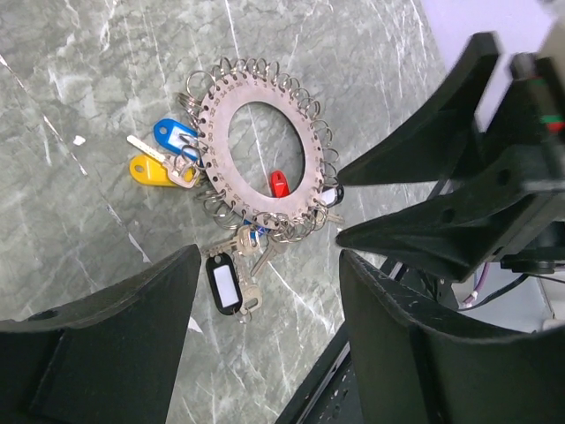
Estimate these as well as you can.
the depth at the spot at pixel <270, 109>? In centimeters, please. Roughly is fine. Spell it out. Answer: Thirty-two centimetres
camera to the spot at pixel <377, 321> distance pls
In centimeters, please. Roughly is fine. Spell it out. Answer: Nine centimetres
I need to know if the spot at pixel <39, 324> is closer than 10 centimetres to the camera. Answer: Yes
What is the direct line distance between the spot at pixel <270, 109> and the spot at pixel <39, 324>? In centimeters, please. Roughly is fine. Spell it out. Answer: Twenty-eight centimetres
